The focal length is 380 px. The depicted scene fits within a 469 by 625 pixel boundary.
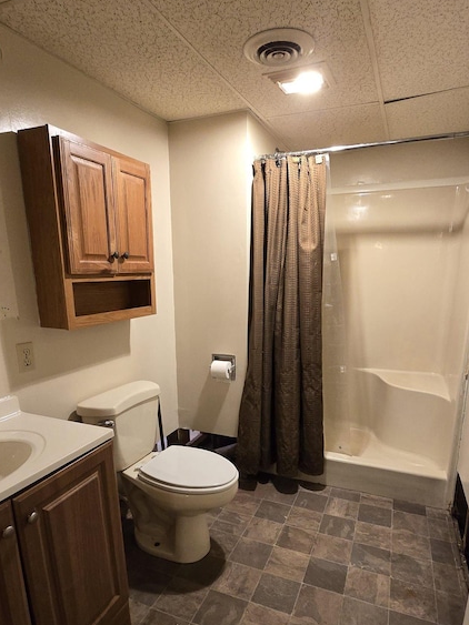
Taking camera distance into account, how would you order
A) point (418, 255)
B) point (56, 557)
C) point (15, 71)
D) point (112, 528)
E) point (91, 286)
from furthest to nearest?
1. point (418, 255)
2. point (91, 286)
3. point (15, 71)
4. point (112, 528)
5. point (56, 557)

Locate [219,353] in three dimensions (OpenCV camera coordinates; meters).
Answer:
(-0.09, 0.28, 2.43)

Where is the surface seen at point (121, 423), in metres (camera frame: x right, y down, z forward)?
(-0.52, 0.53, 1.73)

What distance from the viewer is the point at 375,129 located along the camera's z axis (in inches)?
98.2

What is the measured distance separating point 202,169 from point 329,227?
813mm

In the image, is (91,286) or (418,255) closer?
(91,286)

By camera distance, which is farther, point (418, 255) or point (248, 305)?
point (418, 255)

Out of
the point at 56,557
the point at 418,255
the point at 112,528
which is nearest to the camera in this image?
the point at 56,557

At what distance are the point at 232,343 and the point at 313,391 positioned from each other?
0.58 metres

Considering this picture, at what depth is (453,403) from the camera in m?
2.21

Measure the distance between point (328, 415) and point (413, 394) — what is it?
0.60 meters

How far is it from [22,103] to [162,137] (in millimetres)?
924

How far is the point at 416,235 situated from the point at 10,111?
2496 mm

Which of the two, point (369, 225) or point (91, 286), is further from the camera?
point (369, 225)

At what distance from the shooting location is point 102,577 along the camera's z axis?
122cm

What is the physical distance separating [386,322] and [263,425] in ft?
4.23

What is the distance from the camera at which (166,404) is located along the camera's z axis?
7.98ft

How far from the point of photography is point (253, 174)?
2.34m

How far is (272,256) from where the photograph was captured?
91.5 inches

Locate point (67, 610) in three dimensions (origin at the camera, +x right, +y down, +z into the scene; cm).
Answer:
(-52, 93, 107)

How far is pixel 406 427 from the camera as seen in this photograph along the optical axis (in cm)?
253

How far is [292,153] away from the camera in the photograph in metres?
2.31

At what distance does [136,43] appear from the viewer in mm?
1623
